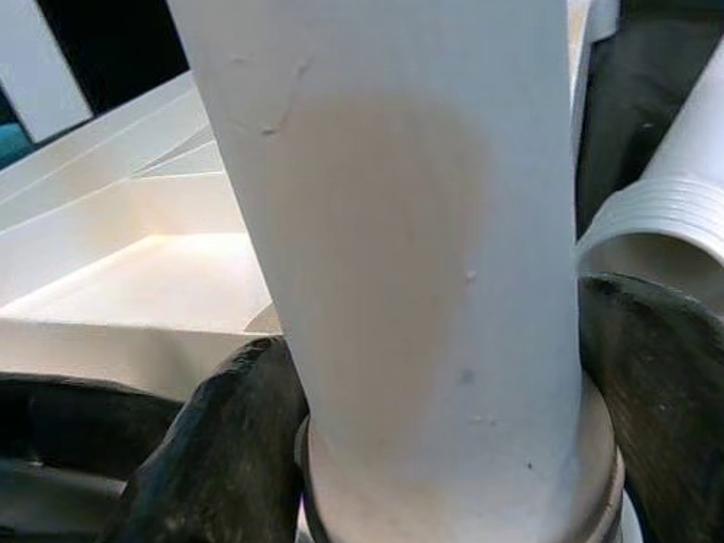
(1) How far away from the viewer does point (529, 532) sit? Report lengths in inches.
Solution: 2.8 inches.
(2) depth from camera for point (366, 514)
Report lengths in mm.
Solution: 74 millimetres.
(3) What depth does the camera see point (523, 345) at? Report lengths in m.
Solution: 0.064 metres.
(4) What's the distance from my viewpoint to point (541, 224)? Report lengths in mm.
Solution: 61 millimetres.
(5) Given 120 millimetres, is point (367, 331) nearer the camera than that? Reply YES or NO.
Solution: YES.
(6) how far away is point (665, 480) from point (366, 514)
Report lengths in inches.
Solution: 1.4 inches.
